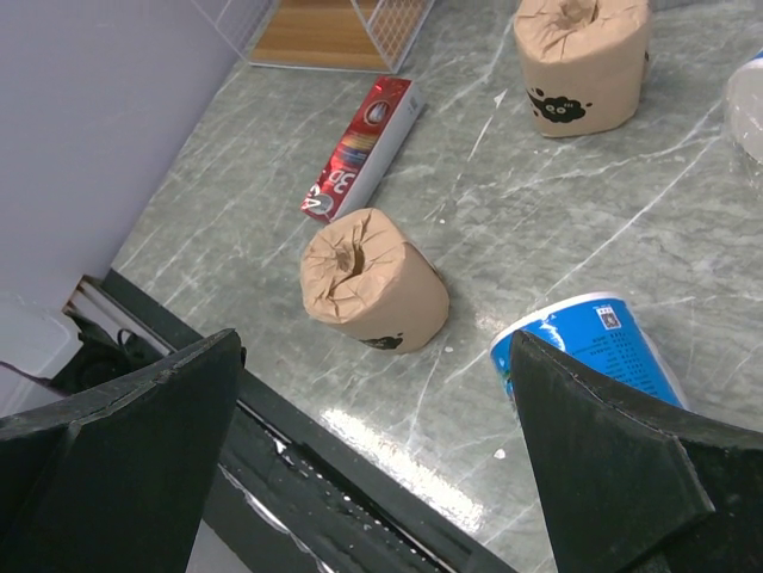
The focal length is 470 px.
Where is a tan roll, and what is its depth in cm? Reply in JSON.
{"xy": [370, 285], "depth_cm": 38.4}
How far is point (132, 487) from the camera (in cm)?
8.8
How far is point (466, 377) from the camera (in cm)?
44.3
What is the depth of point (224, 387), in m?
0.135
